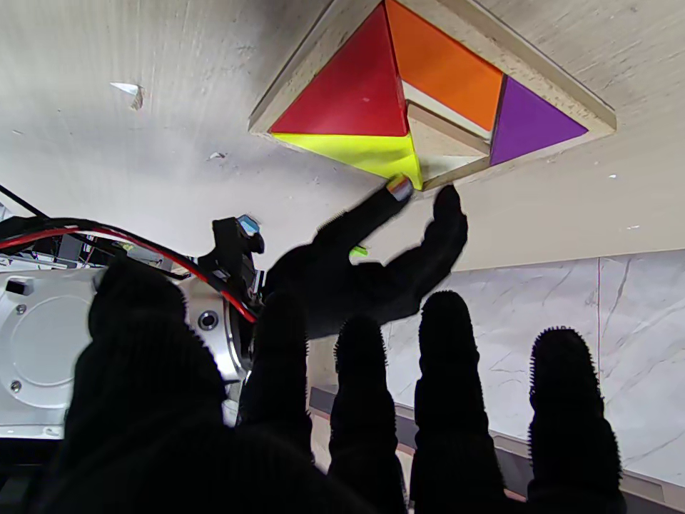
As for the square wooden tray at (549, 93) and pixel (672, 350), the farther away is pixel (672, 350).
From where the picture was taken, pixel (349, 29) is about 16.6 centimeters away.
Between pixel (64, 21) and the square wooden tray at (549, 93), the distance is 24.9 centimeters.
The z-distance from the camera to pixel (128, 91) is 26.7 centimeters.
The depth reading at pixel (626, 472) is 46.0 centimeters.
